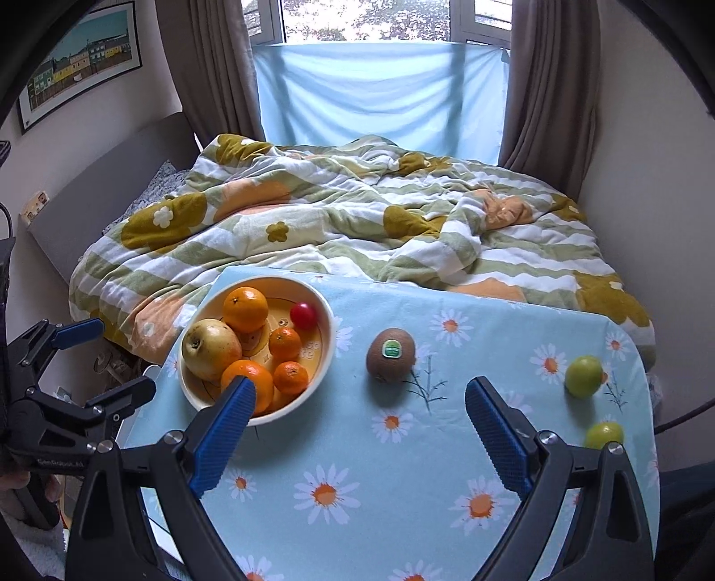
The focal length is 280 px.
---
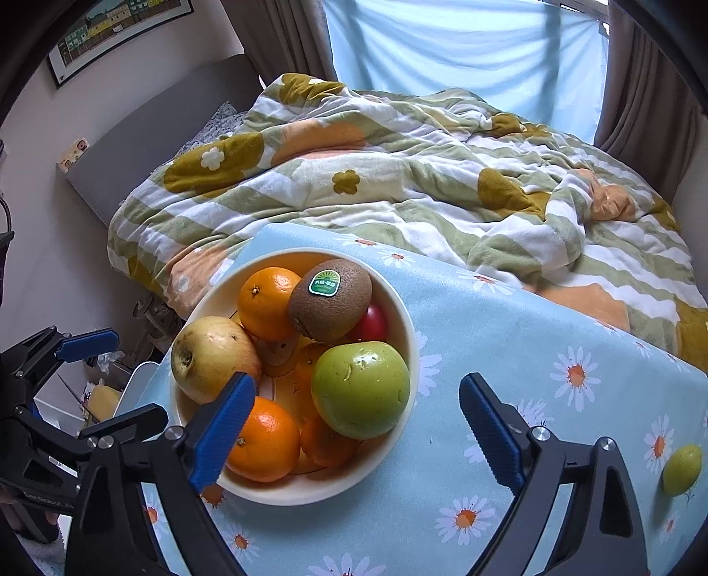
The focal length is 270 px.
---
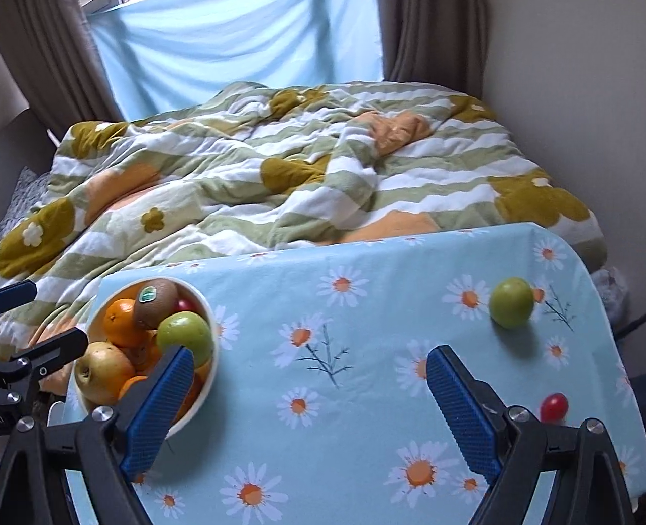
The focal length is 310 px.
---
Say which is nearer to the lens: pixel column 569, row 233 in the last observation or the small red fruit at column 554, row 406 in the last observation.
The small red fruit at column 554, row 406 in the last observation

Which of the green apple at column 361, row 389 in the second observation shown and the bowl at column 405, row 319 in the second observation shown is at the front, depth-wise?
The green apple

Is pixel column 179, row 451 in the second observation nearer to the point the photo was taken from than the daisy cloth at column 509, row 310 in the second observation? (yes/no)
Yes

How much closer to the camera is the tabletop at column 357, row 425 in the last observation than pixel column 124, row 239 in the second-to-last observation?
38.3 centimeters

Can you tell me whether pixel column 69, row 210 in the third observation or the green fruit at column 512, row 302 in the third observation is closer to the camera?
The green fruit at column 512, row 302 in the third observation

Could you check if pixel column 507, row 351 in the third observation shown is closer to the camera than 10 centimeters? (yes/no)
No

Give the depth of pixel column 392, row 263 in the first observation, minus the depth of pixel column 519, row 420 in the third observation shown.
52.3 centimeters

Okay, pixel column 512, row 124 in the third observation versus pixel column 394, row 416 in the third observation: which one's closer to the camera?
Pixel column 394, row 416 in the third observation

